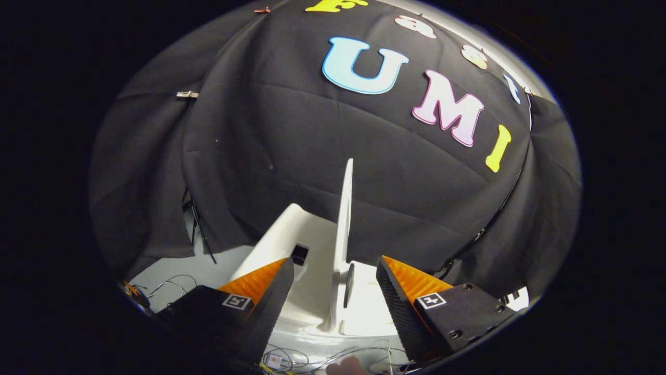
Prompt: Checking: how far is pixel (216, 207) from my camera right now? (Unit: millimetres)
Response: Its depth is about 857 millimetres.

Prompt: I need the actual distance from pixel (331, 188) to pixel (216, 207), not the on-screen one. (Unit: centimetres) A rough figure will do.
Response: I'd say 77 centimetres.

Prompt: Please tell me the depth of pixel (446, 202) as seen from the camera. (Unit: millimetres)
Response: 750 millimetres from the camera.

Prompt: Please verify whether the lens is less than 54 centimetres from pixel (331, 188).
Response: No.

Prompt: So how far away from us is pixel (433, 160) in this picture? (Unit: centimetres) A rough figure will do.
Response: Somewhere near 65 centimetres.

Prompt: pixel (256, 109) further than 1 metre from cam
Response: No.

